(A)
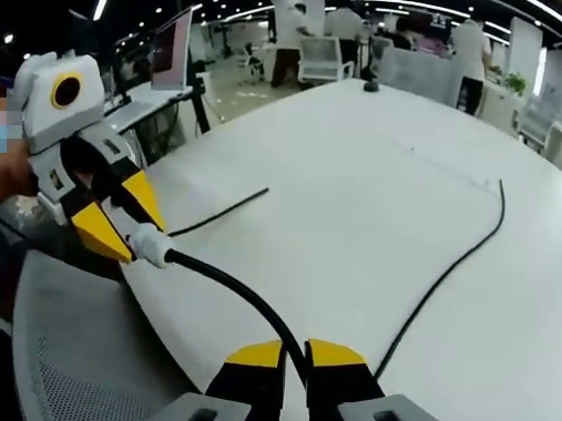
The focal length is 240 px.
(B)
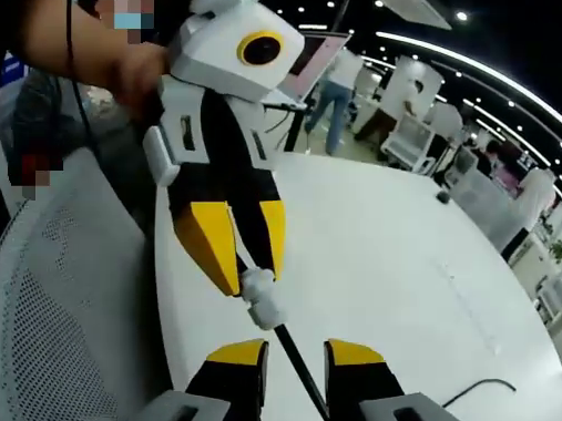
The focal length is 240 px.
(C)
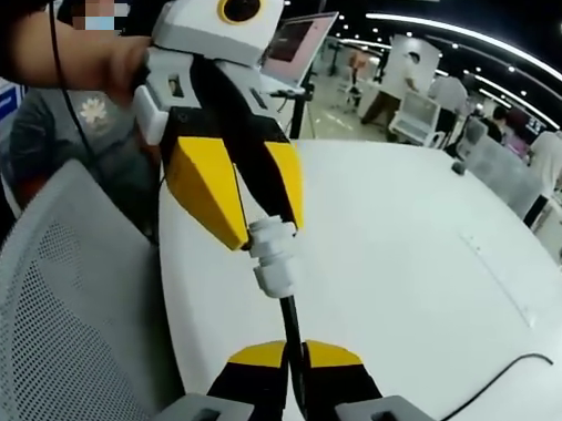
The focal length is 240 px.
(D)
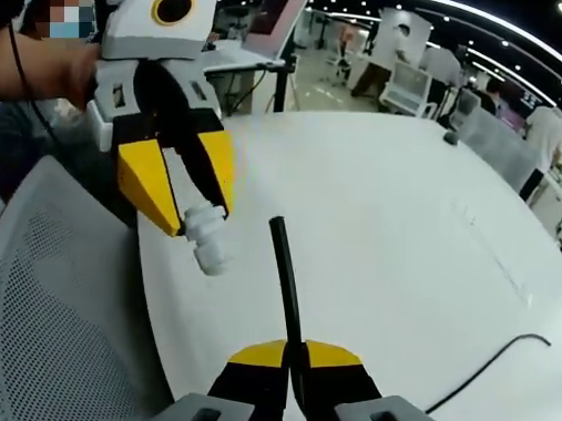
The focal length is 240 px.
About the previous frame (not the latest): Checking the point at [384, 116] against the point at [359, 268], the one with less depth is the point at [359, 268].
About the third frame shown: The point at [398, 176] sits 583 millimetres from the camera.
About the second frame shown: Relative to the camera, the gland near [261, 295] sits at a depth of 110 millimetres.
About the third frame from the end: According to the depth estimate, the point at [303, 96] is 558 millimetres from the camera.
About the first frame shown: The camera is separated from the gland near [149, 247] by 111 millimetres.
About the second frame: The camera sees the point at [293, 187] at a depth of 533 millimetres.
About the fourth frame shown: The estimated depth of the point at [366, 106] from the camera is 3289 millimetres.
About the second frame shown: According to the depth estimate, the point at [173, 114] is 109 millimetres from the camera.
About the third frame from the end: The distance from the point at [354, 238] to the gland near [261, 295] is 378 millimetres.
